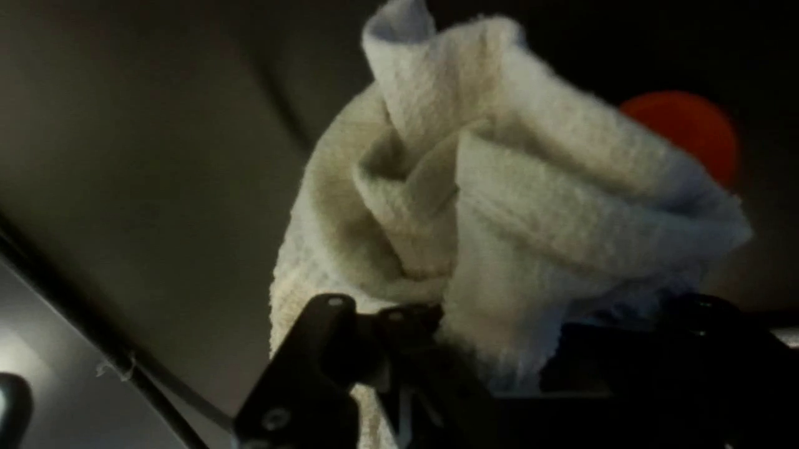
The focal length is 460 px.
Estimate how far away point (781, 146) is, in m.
0.124
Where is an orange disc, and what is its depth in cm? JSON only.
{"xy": [693, 134], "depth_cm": 12.3}
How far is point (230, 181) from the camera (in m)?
0.184
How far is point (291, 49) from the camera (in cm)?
14.9
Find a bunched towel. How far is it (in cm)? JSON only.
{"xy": [543, 212], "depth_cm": 11.1}
